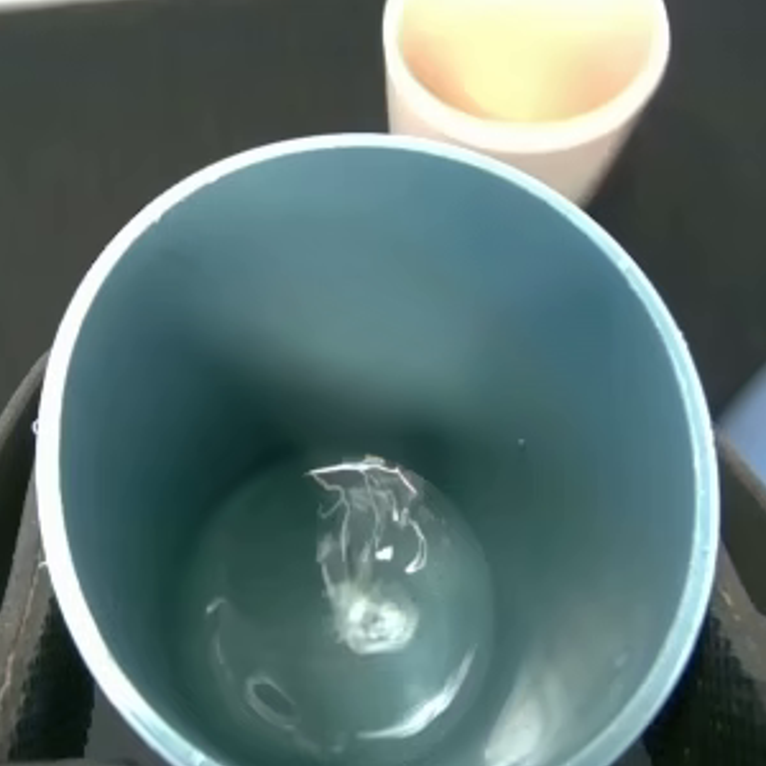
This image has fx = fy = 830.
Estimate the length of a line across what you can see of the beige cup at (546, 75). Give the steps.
Actual span ≈ 7.5 cm
Endpoints: (386, 75), (662, 75)
Span in the image = 662 − 386 = 276 px
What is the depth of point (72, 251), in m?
0.356
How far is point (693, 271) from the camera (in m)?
0.306
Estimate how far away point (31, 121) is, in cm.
38.5
